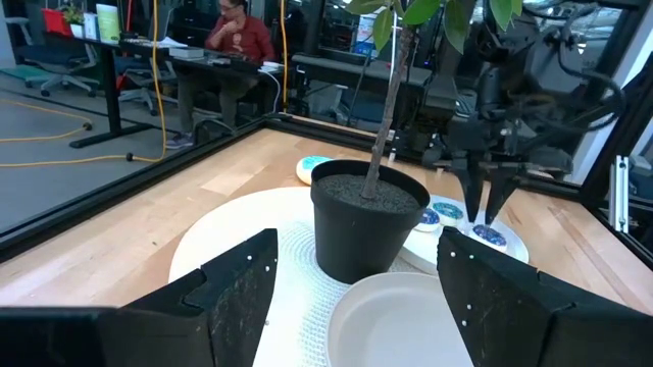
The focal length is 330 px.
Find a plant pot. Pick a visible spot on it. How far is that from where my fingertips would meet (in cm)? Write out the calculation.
Where the fingertips would meet: pixel (360, 245), depth ≈ 11.0 cm
Plant pot: pixel (361, 233), depth ≈ 30.1 cm
Forward = object depth - fingertip depth = 30.1 - 11.0 = 19.1 cm
Right of the fingertips ≈ 1.9 cm
Down from the fingertips ≈ 2.3 cm
Straight-line distance = sqrt(forward^2 + right^2 + down^2) = sqrt(19.1^2 + 1.9^2 + 2.3^2) = 19.3 cm
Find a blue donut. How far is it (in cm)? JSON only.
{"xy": [482, 229], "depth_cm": 45.3}
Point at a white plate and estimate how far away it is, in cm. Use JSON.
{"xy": [393, 329], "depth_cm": 29.4}
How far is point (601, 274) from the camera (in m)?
0.45
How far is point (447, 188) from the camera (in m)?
0.64
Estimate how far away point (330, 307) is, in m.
0.31
